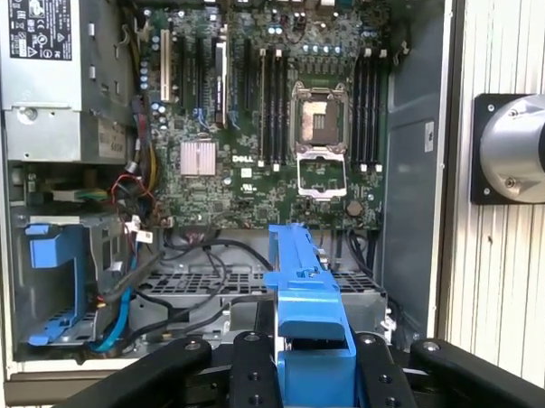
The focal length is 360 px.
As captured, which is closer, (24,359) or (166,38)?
(24,359)

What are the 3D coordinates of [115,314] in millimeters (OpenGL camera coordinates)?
(-164, -116, -369)

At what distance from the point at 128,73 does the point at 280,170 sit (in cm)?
22.3

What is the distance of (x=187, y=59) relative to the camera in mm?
457

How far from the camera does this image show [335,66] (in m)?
0.471

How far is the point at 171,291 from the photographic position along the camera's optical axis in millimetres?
420

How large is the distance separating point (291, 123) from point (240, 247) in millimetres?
184

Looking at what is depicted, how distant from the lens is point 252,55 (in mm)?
463

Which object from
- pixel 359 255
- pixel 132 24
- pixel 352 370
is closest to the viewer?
pixel 352 370

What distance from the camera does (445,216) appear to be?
346mm

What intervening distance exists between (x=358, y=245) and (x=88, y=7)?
1.387 feet

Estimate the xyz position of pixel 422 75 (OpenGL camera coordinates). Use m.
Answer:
(0.163, 0.140, -0.390)

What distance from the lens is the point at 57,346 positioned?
0.332 meters

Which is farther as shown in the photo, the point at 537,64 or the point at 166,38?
the point at 537,64

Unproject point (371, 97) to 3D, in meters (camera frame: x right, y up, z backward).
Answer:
(0.132, 0.143, -0.482)

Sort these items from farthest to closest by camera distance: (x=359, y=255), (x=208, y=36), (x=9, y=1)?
(x=359, y=255), (x=208, y=36), (x=9, y=1)

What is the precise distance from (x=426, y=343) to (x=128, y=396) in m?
0.086

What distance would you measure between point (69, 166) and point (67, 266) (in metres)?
0.116

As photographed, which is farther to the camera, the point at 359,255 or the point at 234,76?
the point at 359,255

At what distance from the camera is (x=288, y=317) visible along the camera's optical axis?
10.2 cm

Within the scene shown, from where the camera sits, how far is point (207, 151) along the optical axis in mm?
465

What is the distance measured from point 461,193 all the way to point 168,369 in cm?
54.6

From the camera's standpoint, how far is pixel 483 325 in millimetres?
552
